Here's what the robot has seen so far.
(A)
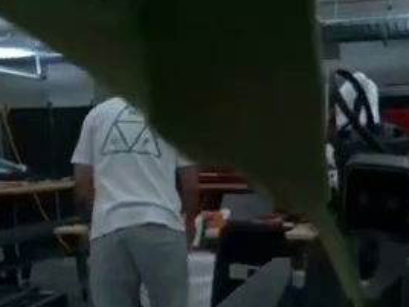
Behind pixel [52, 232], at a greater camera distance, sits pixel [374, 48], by 1.05 meters.
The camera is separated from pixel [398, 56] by 4.77 meters.
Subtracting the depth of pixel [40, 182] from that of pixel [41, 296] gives -1.42 meters.
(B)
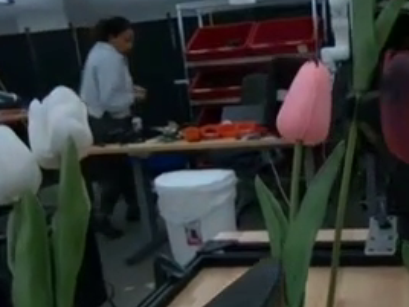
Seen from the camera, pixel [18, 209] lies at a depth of 0.29 meters.
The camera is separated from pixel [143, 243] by 3.61 meters.
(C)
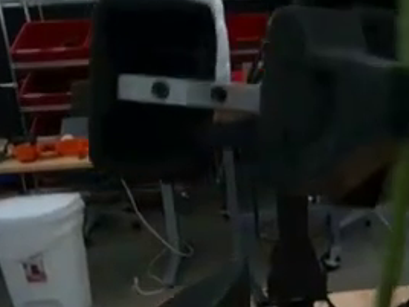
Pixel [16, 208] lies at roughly 2.57 meters from the camera.
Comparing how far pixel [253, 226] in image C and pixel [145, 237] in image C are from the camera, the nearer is pixel [253, 226] in image C.
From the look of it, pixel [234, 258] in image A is 0.31 meters from the camera.
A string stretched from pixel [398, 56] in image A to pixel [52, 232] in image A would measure 3.51 meters.
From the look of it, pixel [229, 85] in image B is 3.98 meters from the camera.
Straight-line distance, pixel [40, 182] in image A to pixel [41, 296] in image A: 1.55 meters.
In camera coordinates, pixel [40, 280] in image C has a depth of 2.56 meters.
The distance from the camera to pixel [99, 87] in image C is 0.18 meters.
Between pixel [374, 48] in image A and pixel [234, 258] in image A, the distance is 5.00 meters.
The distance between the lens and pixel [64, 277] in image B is 0.29 meters.
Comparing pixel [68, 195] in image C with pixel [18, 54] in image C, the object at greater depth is pixel [18, 54] in image C.
